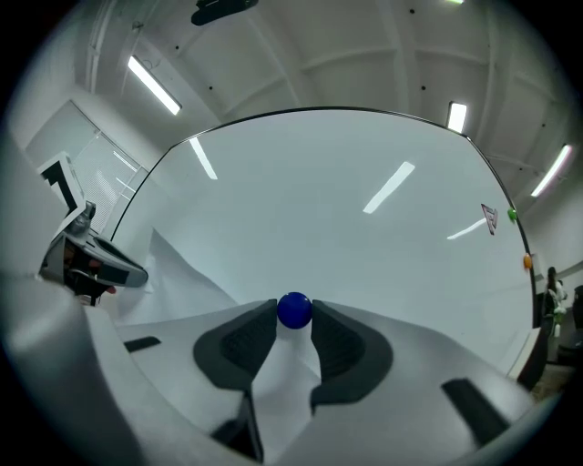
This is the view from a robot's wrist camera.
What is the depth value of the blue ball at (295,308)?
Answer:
Looking through the camera, the blue ball at (295,308) is about 10.0 cm away.
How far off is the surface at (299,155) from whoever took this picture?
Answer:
The depth of the surface at (299,155) is 21.8 cm.
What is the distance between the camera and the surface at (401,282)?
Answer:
The camera is separated from the surface at (401,282) by 10.7 cm.
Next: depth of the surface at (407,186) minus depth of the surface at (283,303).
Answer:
The surface at (407,186) is more remote from the camera than the surface at (283,303) by 4.9 cm.
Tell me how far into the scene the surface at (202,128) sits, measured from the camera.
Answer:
The range from the camera to the surface at (202,128) is 199.1 cm.
